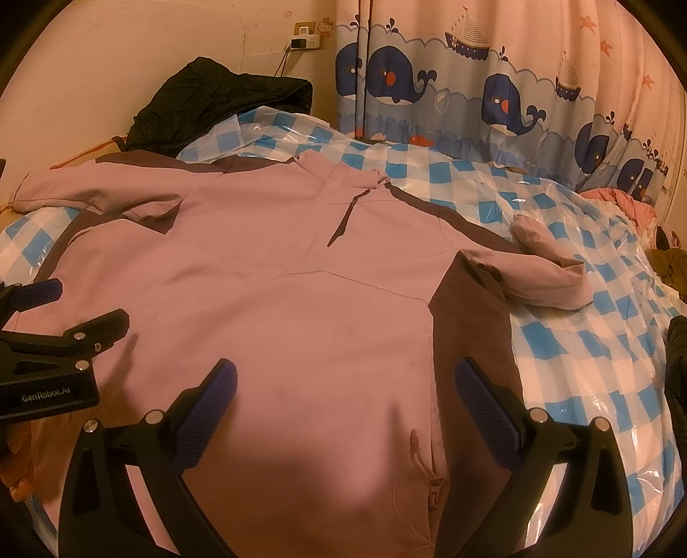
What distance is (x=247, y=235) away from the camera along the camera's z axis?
0.36 m

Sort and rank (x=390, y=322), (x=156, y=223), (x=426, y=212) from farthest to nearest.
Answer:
(x=426, y=212) → (x=156, y=223) → (x=390, y=322)

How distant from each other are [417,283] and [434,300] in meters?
0.03

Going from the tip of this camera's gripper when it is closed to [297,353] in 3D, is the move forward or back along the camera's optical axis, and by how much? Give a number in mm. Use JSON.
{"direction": "forward", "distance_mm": 54}

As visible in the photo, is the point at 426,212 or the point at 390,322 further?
the point at 426,212

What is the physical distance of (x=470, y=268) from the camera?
0.988 feet

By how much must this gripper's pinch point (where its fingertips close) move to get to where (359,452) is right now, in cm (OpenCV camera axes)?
(0.8, 6.5, 1.1)

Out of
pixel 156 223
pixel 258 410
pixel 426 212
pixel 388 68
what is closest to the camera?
pixel 258 410

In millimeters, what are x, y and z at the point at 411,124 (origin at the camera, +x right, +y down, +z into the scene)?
(250, -610, 831)

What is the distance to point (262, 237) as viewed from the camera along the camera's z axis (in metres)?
0.36

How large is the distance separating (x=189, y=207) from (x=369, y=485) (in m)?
0.45

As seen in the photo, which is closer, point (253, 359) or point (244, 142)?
point (253, 359)

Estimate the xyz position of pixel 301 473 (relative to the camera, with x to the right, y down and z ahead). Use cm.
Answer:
(-2.6, 10.8, 12.5)

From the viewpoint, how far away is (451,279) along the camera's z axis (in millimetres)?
289

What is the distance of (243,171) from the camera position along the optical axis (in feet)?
1.49

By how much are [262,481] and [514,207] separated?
69.9cm

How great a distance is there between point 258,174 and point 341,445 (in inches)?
18.50

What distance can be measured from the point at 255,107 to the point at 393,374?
2.626 feet

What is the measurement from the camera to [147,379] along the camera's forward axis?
0.14 meters

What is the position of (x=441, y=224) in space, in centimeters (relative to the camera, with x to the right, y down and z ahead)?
(16.2, -10.7, 41.7)

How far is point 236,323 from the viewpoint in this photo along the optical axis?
191 millimetres

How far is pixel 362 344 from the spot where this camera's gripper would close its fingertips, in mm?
75

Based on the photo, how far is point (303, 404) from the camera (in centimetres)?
15.7

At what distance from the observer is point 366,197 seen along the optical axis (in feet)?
1.51

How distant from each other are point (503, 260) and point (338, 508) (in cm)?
30.5

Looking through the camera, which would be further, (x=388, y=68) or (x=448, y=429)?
(x=388, y=68)

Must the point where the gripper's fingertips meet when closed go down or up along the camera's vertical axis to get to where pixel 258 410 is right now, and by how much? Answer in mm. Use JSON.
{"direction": "down", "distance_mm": 41}
